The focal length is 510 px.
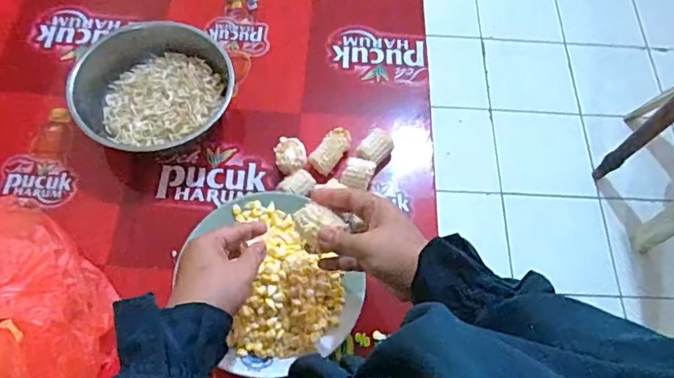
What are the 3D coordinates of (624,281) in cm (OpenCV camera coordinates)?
(79.3, 25.7, 140.4)

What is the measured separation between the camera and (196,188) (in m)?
0.655

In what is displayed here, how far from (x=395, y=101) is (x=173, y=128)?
308mm

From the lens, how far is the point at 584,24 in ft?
6.157

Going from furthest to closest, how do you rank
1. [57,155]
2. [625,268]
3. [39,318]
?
[625,268] > [57,155] > [39,318]

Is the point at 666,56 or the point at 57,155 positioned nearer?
the point at 57,155

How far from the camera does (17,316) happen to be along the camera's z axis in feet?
1.289

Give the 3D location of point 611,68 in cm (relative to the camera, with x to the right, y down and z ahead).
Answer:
(98.9, -43.5, 183.5)

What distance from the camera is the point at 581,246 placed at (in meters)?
1.499

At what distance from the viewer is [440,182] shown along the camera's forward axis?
158.2 cm

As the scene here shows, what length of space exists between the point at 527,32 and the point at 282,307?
1670 mm

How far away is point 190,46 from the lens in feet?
2.272

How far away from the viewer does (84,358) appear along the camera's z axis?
46.4 centimetres

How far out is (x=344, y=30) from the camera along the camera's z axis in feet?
2.547

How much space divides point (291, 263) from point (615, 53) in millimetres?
1741

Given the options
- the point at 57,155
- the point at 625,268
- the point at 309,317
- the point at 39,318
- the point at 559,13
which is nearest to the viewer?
the point at 39,318

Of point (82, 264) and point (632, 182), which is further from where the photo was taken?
point (632, 182)

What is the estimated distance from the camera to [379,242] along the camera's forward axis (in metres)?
0.451

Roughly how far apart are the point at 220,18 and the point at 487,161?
99.7 cm

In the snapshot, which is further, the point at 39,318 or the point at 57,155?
the point at 57,155

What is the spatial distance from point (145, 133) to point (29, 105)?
179 millimetres

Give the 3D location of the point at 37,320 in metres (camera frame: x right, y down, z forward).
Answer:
(-0.236, 0.103, 0.401)

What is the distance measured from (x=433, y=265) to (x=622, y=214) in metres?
1.299
